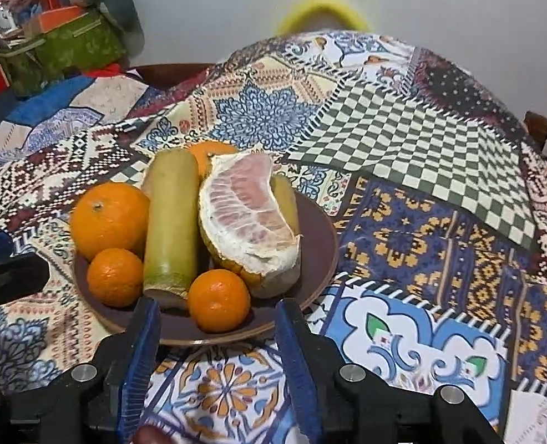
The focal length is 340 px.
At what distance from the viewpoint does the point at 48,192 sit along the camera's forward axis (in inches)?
11.28

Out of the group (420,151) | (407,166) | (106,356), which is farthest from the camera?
(420,151)

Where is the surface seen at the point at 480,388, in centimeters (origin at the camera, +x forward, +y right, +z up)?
(16.3, 13.1, -9.8)

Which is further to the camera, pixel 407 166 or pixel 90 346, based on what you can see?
pixel 407 166

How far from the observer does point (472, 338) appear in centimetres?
18.7

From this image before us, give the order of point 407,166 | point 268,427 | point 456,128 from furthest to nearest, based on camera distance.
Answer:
point 456,128 > point 407,166 > point 268,427

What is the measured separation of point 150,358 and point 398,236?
0.669ft

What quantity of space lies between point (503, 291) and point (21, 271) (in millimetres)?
297

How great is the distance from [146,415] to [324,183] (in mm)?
229

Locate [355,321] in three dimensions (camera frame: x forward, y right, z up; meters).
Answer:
(0.199, 0.051, -0.059)

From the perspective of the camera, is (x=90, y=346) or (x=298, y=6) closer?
(x=90, y=346)

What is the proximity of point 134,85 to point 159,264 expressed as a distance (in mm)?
839

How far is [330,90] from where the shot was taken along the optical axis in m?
0.426

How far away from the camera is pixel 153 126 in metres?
0.370

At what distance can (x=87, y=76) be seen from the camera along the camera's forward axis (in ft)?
2.931

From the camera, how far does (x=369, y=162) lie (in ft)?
1.048

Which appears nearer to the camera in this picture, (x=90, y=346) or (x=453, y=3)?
(x=90, y=346)

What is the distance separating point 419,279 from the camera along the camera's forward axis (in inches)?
9.06

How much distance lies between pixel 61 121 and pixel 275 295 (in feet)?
2.823

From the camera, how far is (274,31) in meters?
1.259

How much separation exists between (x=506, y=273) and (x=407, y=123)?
0.227 meters

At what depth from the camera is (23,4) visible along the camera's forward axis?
1105 millimetres

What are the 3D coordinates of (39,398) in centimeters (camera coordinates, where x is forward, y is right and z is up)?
(5.9, -5.3, -4.2)
